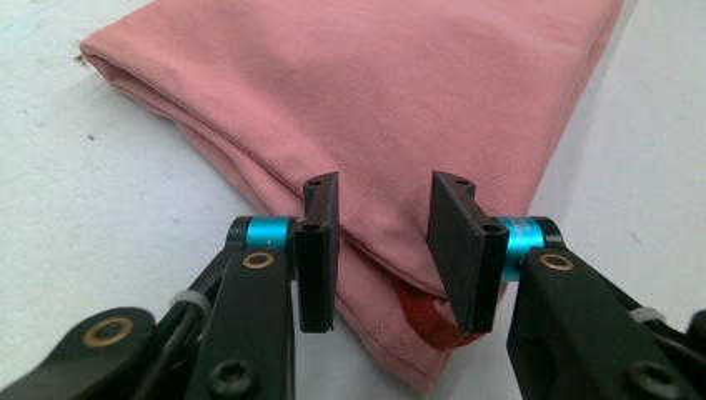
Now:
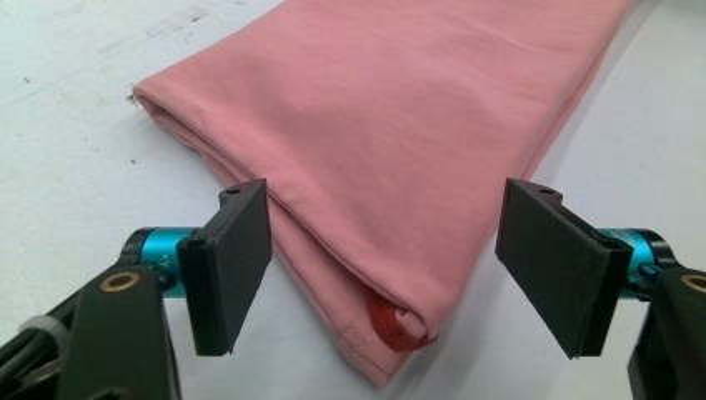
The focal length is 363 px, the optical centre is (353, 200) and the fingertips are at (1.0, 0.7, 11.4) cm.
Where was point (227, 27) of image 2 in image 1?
out of view
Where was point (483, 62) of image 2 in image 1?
[500, 4]
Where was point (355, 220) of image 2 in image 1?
[376, 198]
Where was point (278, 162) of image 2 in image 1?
[277, 131]
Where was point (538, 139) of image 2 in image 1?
[573, 85]
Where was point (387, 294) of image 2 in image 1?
[421, 285]
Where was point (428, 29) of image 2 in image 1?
out of view
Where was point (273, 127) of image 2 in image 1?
[265, 87]
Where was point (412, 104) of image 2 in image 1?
[428, 48]
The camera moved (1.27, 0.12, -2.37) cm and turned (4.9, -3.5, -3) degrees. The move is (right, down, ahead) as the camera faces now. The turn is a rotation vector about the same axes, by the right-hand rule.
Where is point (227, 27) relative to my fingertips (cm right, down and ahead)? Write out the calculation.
Match in image 1: out of view, so can't triangulate
Depth by eye ≈ 22.2 cm
Right of the camera ≈ -7.8 cm
Down from the camera ≈ -10.7 cm
Offset = (right, down, depth) − fingertips = (-7.8, -10.7, 22.2) − (1.0, 0.7, 11.4) = (-8.8, -11.4, 10.8) cm
Is that point where the fingertips would close? no
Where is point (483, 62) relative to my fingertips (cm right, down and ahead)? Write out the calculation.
Match in image 1: (500, 4)
Lens distortion: small
Corrected for the turn = (500, 4) rotated by (-4.9, 3.5, 3) degrees = (529, 46)
Parallax in x = 529 − 483 = 46 px
Pixels from centre = 529 − 353 = 176 px
Depth = (focal length × move right − pixels from centre × move ahead) ÷ parallax = (363 × 1.27 − 176 × (-2.37)) ÷ 46 = (461.01 − (-417.12)) ÷ 46 = 878.13 ÷ 46 = 19.1 cm
Right of the camera = (x − centre x) × depth ÷ focal length = (483 − 353) × 19.1 ÷ 363 = 6.8 cm
Down from the camera = (y − centre y) × depth ÷ focal length = (62 − 200) × 19.1 ÷ 363 = -7.3 cm
Offset = (right, down, depth) − fingertips = (6.8, -7.3, 19.1) − (1.0, 0.7, 11.4) = (5.8, -8.0, 7.7) cm
Is that point where the fingertips would close? no
